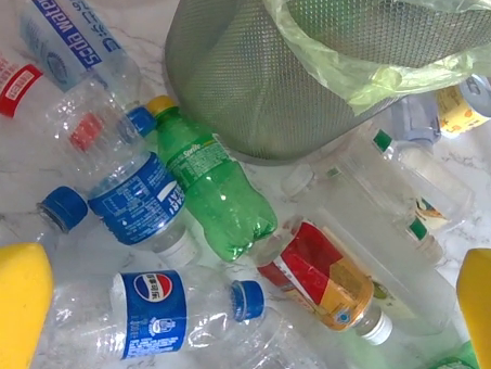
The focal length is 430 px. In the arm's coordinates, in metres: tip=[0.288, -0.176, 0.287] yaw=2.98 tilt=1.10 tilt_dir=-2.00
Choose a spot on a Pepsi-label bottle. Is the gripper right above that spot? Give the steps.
Pepsi-label bottle: at (154, 301)
Spot straight below the gripper: (94, 336)
Offset right in the image ≈ 0.034 m
Offset up in the image ≈ 0.024 m
Image right, in the arm's axes = (cos(yaw), sin(yaw)) = (cos(2.98), sin(2.98)) = (-0.987, 0.161)
Image up, in the arm's axes = (-sin(yaw), cos(yaw)) = (-0.161, -0.987)
Move = offset right × image right + offset up × image up = 0.034 × (-0.987, 0.161) + 0.024 × (-0.161, -0.987) = (-0.037, -0.018) m
Goal = tip + move = (0.288, -0.176) + (-0.037, -0.018) = (0.251, -0.194) m
Distance to move = √((-0.037)² + (-0.018)²) = 0.041 m
Lined up (within 0.02 m)? 0.041 ≥ 0.02, so no
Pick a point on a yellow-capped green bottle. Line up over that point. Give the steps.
Yellow-capped green bottle: at (214, 192)
Spot straight below the gripper: (94, 336)
Offset right in the image ≈ 0.075 m
Offset up in the image ≈ 0.113 m
Image right, in the arm's axes = (cos(yaw), sin(yaw)) = (cos(2.98), sin(2.98)) = (-0.987, 0.161)
Image up, in the arm's axes = (-sin(yaw), cos(yaw)) = (-0.161, -0.987)
Move = offset right × image right + offset up × image up = 0.075 × (-0.987, 0.161) + 0.113 × (-0.161, -0.987) = (-0.092, -0.099) m
Goal = tip + move = (0.288, -0.176) + (-0.092, -0.099) = (0.196, -0.275) m
Distance to move = √((-0.092)² + (-0.099)²) = 0.135 m
Lined up before the move (within 0.02 m)? 0.135 ≥ 0.02, so no
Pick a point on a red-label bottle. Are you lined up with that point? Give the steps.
Red-label bottle: at (322, 279)
Spot straight below the gripper: (94, 336)
Offset right in the image ≈ 0.175 m
Offset up in the image ≈ 0.052 m
Image right, in the arm's axes = (cos(yaw), sin(yaw)) = (cos(2.98), sin(2.98)) = (-0.987, 0.161)
Image up, in the arm's axes = (-sin(yaw), cos(yaw)) = (-0.161, -0.987)
Move = offset right × image right + offset up × image up = 0.175 × (-0.987, 0.161) + 0.052 × (-0.161, -0.987) = (-0.181, -0.023) m
Goal = tip + move = (0.288, -0.176) + (-0.181, -0.023) = (0.107, -0.199) m
Distance to move = √((-0.181)² + (-0.023)²) = 0.182 m
Lined up (within 0.02 m)? 0.182 ≥ 0.02, so no
